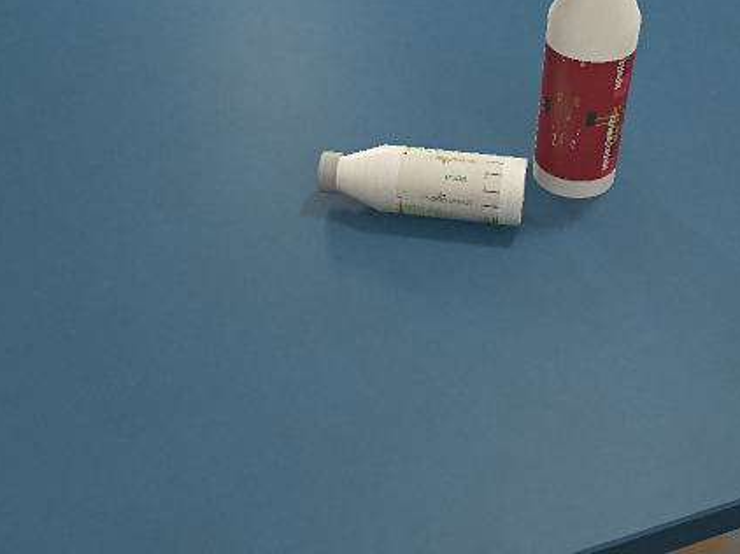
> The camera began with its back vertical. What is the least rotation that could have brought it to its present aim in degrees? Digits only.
43
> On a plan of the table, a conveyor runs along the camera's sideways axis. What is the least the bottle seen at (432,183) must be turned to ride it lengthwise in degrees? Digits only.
12
